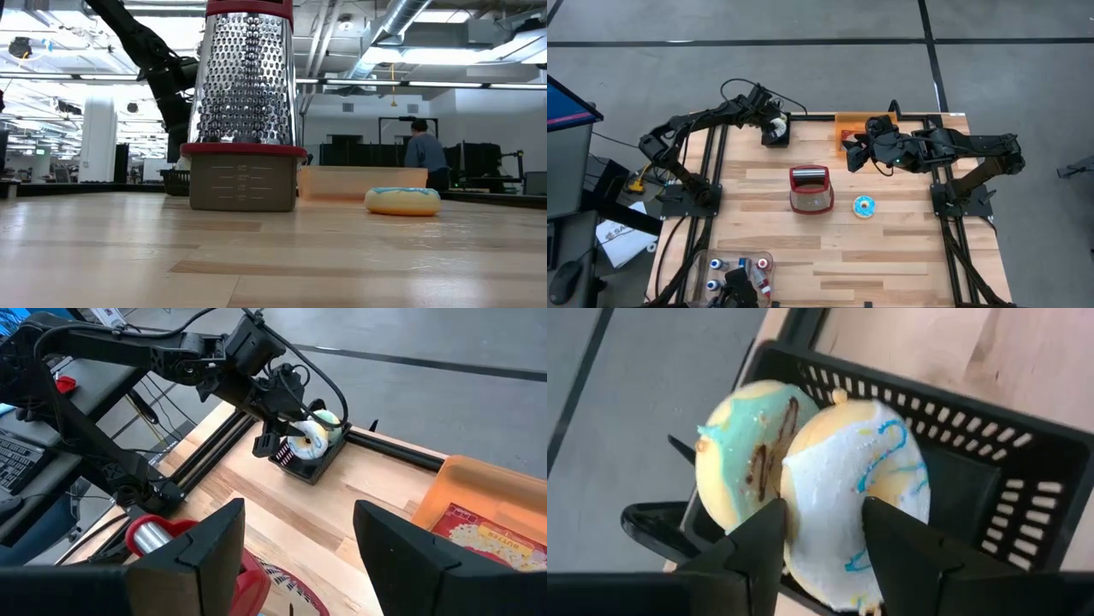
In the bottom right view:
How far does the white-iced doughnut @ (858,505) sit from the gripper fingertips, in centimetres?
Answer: 1.3 cm
